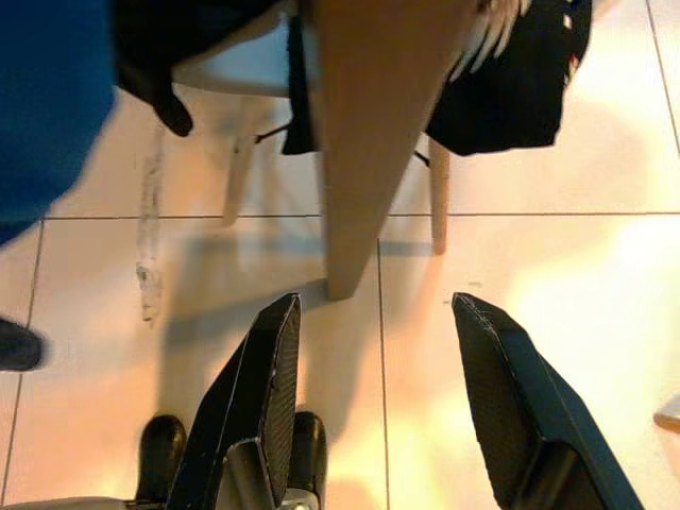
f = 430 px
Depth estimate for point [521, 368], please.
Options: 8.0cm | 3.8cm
8.0cm
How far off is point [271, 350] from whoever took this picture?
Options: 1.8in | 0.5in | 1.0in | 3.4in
3.4in
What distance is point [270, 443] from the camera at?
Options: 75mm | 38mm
75mm
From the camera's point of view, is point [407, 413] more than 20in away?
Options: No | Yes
Yes
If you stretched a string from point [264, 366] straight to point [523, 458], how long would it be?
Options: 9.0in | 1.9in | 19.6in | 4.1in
1.9in
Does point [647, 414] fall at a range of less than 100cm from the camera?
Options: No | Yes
Yes
